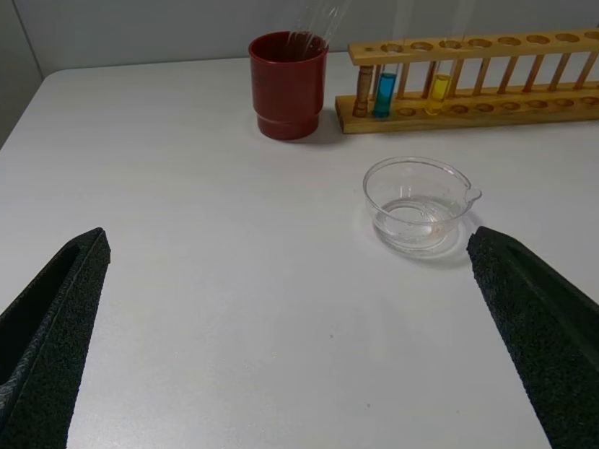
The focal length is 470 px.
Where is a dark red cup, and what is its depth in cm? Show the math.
Location: (290, 109)
Edges: (287, 31), (287, 138)
Span in pixels = 138 − 31 = 107 px
Actual span ≈ 11.3 cm
Depth = focal length × actual span / span in pixels = 470 × 11.3 / 107 = 49.6 cm
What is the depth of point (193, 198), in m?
0.445
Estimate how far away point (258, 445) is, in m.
0.278
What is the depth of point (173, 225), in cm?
42.1
